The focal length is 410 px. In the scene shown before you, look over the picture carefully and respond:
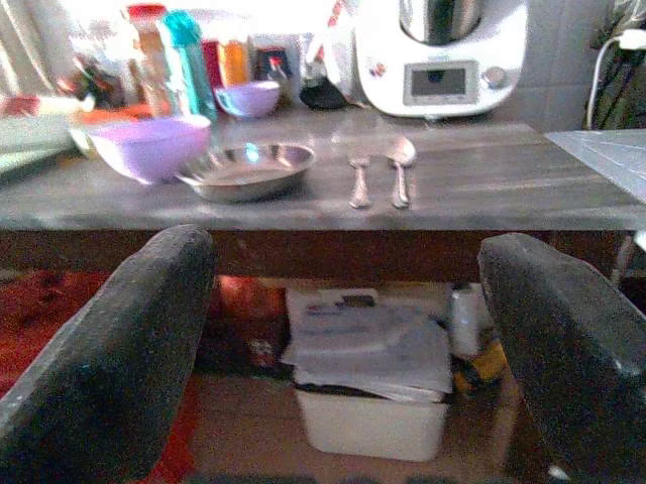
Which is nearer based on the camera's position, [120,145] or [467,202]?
[467,202]

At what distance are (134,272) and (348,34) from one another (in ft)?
3.13

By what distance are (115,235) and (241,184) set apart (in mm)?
160

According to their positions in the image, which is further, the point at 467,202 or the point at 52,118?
the point at 52,118

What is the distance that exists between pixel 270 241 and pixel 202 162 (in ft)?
0.46

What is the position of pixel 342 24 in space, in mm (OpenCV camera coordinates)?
(42, -472, 907)

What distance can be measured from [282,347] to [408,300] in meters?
0.39

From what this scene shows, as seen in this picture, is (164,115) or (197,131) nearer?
(197,131)

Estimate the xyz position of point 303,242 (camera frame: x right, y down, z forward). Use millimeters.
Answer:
(-21, 5, 436)

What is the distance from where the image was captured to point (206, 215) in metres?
0.42

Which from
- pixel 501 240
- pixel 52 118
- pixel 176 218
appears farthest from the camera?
pixel 52 118

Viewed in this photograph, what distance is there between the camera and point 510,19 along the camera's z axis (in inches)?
27.73

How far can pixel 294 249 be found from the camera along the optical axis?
0.45m

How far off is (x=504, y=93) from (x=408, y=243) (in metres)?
0.42

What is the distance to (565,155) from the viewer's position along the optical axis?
505 mm

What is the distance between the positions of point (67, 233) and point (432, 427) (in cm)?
76.2

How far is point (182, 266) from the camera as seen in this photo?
8.0 centimetres

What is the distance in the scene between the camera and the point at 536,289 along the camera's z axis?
0.08 metres

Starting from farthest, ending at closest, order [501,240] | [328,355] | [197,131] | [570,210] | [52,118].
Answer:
[328,355], [52,118], [197,131], [570,210], [501,240]

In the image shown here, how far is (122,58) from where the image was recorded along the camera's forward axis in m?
0.97

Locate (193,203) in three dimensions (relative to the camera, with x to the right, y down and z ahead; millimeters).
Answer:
(-143, -38, 451)

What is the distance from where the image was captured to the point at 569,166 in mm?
465

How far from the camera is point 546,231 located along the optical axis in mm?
369
